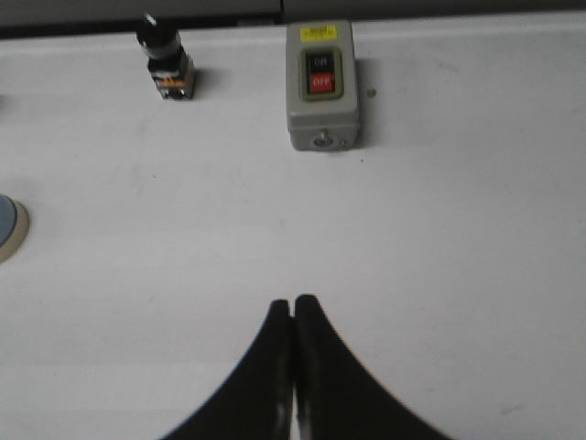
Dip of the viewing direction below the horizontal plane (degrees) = 63
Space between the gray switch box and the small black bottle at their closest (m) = 0.091
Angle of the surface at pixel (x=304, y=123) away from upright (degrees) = 5
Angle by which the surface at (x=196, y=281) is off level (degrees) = 0
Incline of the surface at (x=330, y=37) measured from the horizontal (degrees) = 2
